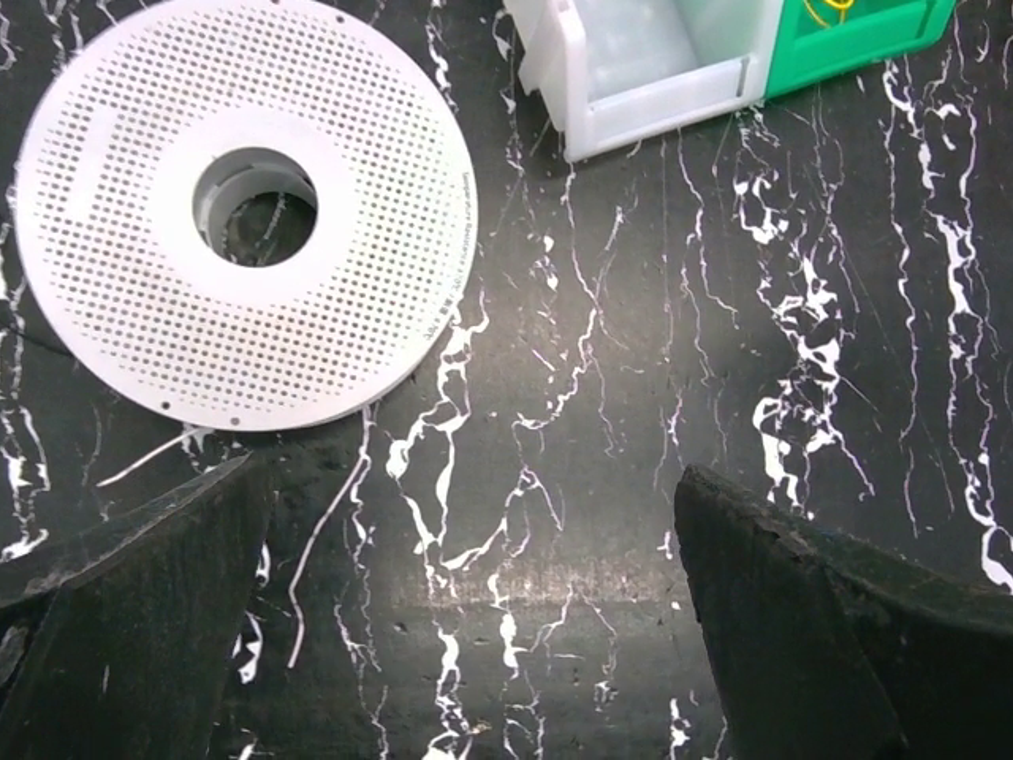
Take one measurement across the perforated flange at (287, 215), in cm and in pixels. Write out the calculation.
Actual span ~ 19.8 cm
Endpoints: (16, 215), (475, 215)
Span in the image = 475 - 16 = 459 px
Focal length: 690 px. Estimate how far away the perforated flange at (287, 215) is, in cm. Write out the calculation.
Distance from the camera = focal length * actual span / span in the image = 690 * 19.8 / 459 = 29.8 cm
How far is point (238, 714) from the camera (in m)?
0.35
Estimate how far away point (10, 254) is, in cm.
34.9
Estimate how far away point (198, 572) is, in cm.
11.1
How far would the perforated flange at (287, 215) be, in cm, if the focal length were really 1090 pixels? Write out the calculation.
Distance from the camera = focal length * actual span / span in the image = 1090 * 19.8 / 459 = 47.0 cm
